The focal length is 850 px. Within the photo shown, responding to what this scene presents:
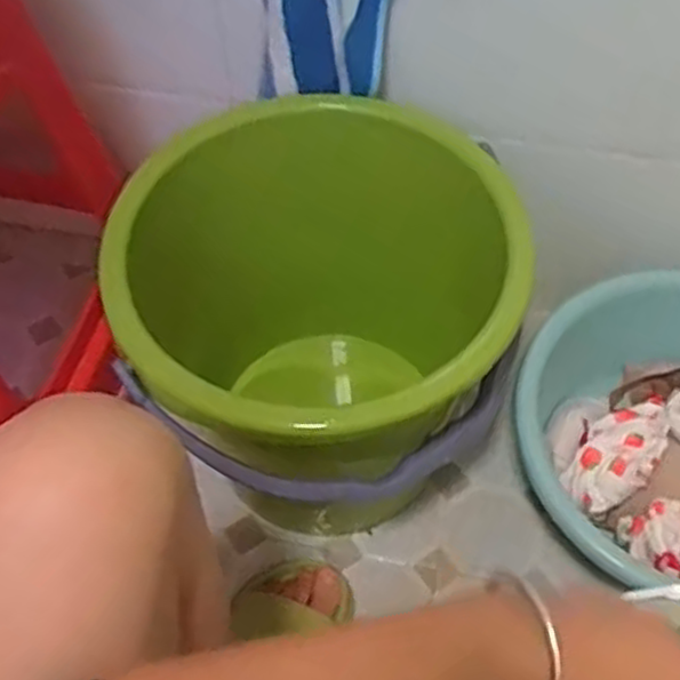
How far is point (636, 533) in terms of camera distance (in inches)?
31.42

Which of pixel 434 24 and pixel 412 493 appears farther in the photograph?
pixel 412 493

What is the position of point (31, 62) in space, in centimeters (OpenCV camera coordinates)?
(-23.8, -21.5, 67.5)

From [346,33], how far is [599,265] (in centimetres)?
36.8

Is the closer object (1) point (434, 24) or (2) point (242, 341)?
(1) point (434, 24)

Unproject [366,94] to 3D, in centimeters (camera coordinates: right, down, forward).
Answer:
(2.5, -22.0, 76.5)

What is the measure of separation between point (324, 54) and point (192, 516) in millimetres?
452

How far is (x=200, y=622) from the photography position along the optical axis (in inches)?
18.44

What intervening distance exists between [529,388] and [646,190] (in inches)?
9.12

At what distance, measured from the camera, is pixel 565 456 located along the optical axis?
0.842 m

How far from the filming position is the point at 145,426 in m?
0.384

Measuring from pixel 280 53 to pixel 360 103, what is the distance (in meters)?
0.082

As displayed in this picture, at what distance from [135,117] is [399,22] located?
0.946 feet

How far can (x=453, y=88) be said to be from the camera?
79.7 cm

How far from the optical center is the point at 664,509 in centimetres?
79.2

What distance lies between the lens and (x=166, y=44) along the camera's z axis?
0.813 meters

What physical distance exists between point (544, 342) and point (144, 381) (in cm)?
39.2

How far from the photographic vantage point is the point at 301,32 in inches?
28.70

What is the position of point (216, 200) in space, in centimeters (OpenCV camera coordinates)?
(-11.0, -12.6, 77.4)

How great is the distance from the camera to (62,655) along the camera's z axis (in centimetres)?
36.7
